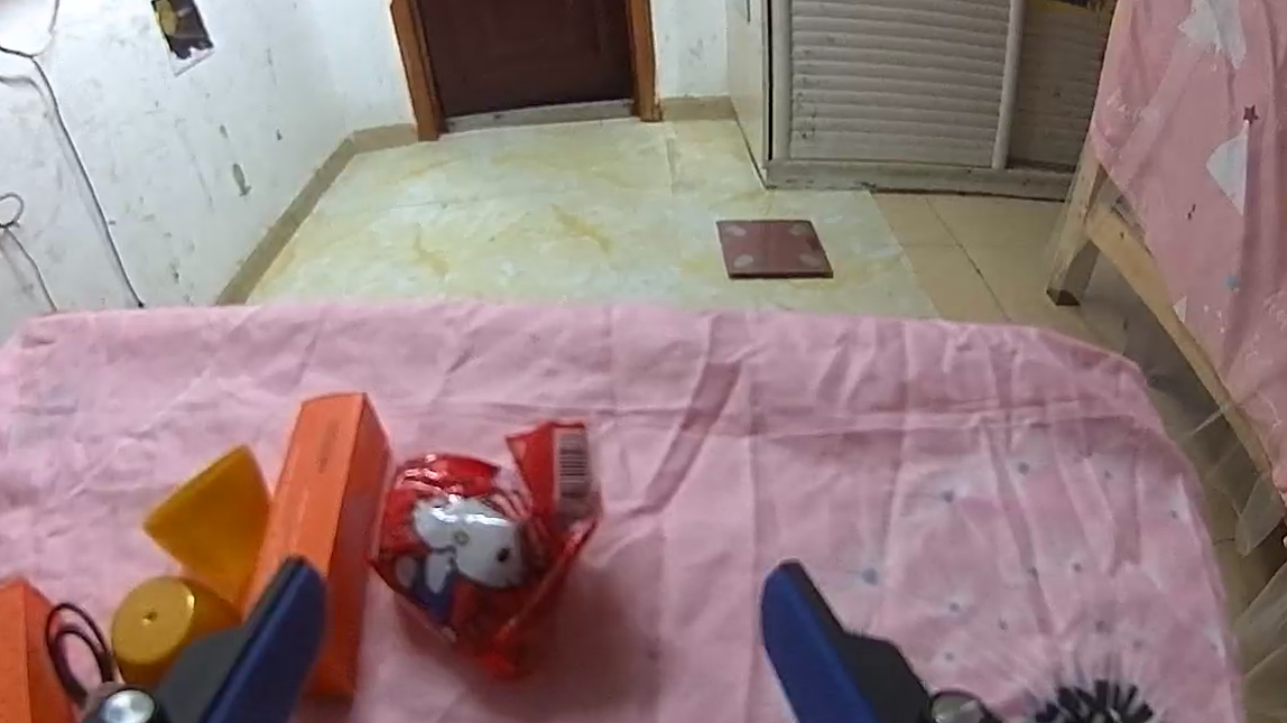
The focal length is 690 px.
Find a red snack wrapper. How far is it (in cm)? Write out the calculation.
Location: (477, 547)
Edges: (431, 627), (534, 428)
Apparent span = √((534 - 431)² + (627 - 428)²) = 224 px
Real span ≈ 5.4 cm
Depth = focal length × real span / apparent span = 690 × 5.4 / 224 = 16.6 cm
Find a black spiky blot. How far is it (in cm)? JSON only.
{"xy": [1088, 714], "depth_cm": 11.9}
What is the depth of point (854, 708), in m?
0.07
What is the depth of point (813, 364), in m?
0.21
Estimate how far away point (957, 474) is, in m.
0.18
